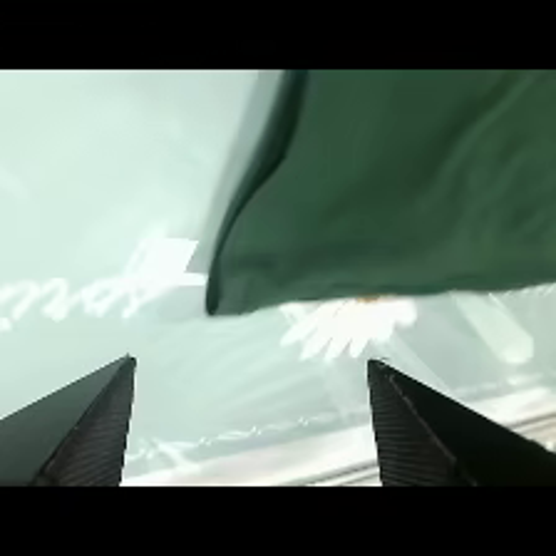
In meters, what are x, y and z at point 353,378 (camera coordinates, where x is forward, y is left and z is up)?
(0.369, -0.058, -0.056)

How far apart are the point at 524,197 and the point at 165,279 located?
216 mm

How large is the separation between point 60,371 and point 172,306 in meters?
0.053

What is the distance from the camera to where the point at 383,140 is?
0.260m

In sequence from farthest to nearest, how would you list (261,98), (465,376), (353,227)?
(465,376), (353,227), (261,98)

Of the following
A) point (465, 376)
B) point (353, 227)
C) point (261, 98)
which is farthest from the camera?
point (465, 376)

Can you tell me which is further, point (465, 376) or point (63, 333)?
point (465, 376)

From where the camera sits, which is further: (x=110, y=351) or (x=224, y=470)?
(x=224, y=470)

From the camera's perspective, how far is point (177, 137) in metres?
0.212

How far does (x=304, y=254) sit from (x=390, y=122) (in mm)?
69

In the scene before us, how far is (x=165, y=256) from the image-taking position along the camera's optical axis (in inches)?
9.44

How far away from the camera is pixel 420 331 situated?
37.3 centimetres

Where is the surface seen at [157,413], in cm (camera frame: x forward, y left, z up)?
(29.7, 5.1, -6.3)

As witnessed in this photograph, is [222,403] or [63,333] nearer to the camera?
[63,333]

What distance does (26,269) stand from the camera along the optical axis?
0.699ft

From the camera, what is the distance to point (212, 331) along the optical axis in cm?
28.0

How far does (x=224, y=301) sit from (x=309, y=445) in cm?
16.5

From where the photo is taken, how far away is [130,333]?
0.255m

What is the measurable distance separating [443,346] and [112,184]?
26.9 centimetres

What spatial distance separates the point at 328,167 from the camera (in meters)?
0.254

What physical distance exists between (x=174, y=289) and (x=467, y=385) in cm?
29.4

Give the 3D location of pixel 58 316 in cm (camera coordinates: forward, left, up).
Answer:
(23.2, 7.8, -1.1)

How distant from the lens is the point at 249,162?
233mm
